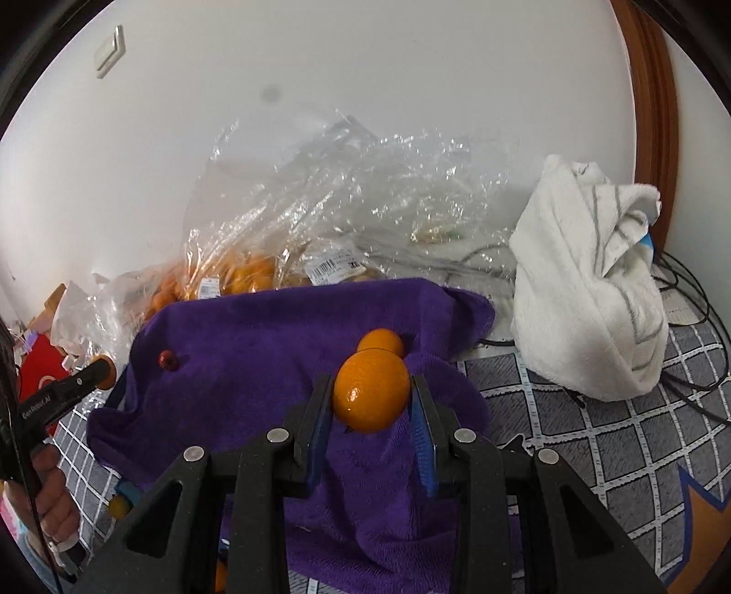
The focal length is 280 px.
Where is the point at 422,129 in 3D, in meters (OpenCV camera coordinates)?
(0.060, -0.215, 0.281)

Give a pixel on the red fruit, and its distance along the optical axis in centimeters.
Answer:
(168,360), 24.5 centimeters

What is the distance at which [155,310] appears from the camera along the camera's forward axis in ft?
1.09

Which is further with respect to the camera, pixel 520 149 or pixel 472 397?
pixel 520 149

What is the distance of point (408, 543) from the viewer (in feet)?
0.28

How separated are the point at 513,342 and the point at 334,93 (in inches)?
12.82

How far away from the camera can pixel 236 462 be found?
66mm

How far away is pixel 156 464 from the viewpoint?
165 mm

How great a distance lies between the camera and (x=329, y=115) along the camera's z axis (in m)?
0.28

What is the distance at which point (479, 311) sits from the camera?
0.21 meters

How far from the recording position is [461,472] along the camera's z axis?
65 millimetres

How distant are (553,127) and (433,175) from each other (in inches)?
7.56

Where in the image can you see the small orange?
[382,341]

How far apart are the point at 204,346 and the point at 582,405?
1.152 ft

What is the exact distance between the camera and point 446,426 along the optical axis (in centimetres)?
8.3

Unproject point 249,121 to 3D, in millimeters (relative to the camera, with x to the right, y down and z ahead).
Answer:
(-159, -247, 281)

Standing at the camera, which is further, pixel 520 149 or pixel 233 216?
pixel 233 216

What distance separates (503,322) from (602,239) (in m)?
0.11

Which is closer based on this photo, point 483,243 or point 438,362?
point 438,362
